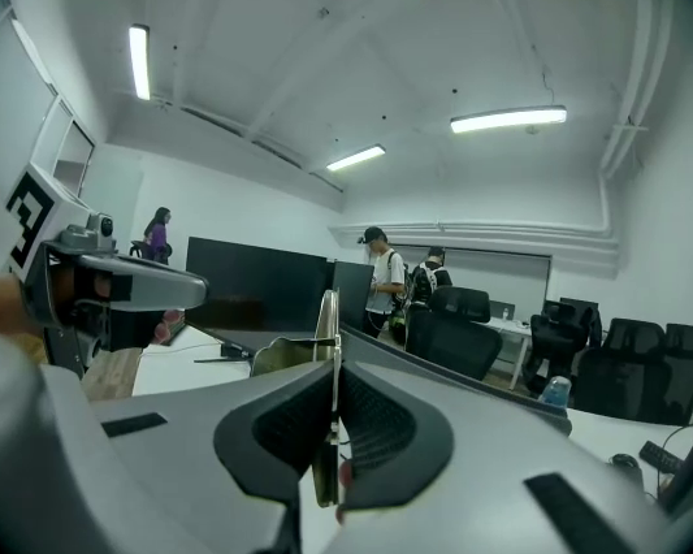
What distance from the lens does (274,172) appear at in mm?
3765

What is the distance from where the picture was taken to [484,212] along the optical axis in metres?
2.668

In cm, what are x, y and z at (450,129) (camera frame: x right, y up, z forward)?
(151.7, 211.0, 220.9)

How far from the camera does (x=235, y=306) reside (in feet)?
2.000

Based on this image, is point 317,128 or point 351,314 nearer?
point 351,314

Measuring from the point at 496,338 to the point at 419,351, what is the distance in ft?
1.441

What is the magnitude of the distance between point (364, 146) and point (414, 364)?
3.835m

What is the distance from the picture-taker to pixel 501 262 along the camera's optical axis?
272.5 cm

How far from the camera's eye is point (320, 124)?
110.37 inches

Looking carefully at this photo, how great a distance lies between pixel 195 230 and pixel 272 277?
11.291 ft

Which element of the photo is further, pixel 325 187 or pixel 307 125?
pixel 325 187

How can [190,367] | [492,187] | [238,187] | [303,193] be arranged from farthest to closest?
1. [303,193]
2. [238,187]
3. [492,187]
4. [190,367]

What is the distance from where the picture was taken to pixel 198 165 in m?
2.685

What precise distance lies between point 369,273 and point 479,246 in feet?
10.348

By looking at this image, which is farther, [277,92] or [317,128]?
[317,128]

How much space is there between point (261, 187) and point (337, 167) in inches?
65.82

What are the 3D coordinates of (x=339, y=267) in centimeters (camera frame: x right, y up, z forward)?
(-2.1, 3.1, 61.8)

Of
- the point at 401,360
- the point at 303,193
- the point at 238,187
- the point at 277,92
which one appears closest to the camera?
the point at 401,360

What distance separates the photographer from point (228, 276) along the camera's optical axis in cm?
61.0

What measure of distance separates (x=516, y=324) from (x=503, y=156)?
2570 millimetres

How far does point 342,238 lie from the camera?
16.849ft

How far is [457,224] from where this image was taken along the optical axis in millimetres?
2655

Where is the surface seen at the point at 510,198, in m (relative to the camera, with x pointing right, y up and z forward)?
(2.496, 1.161, 2.340)
